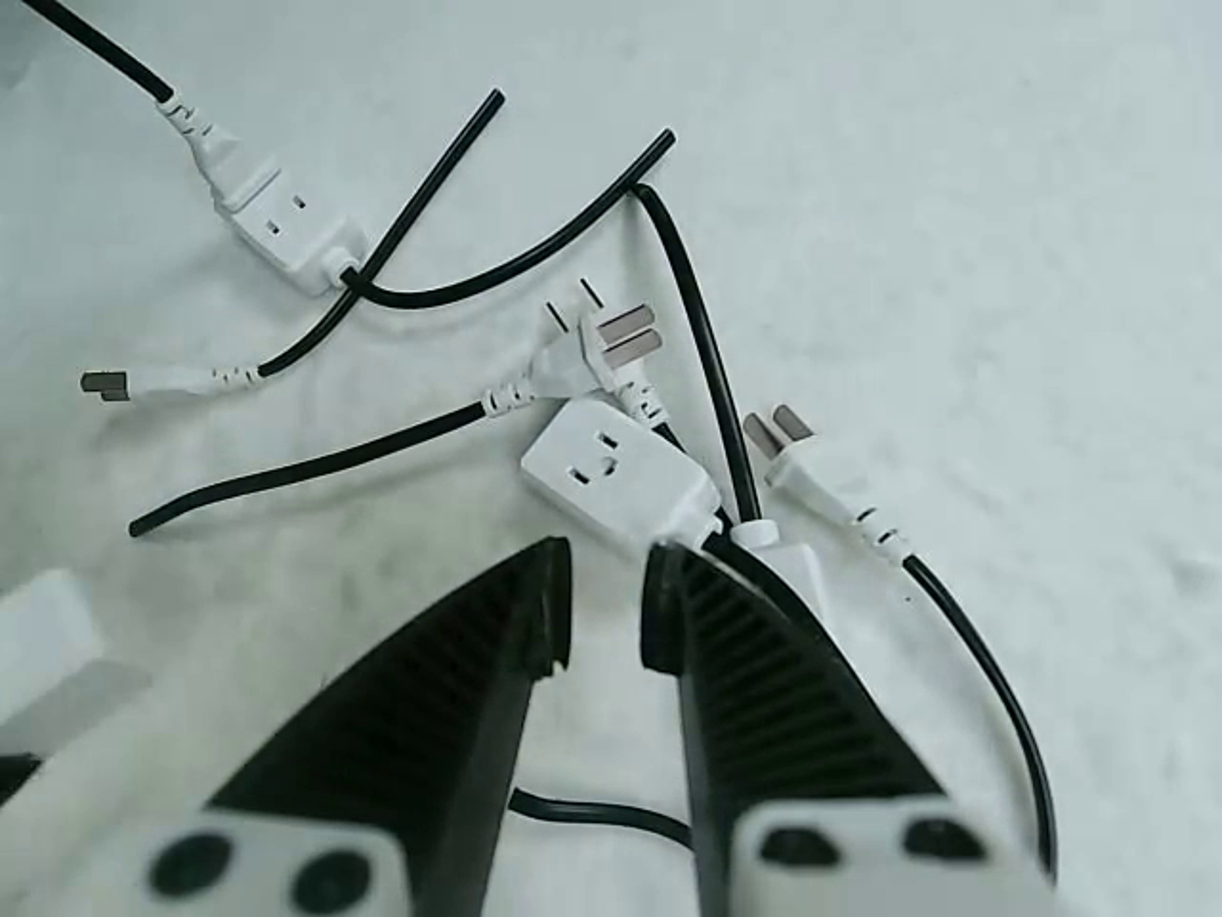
As far as I can tell, the white plug near [596, 463] is 227 millimetres from the camera.
The white plug near [596, 463] is roughly 29 millimetres across.
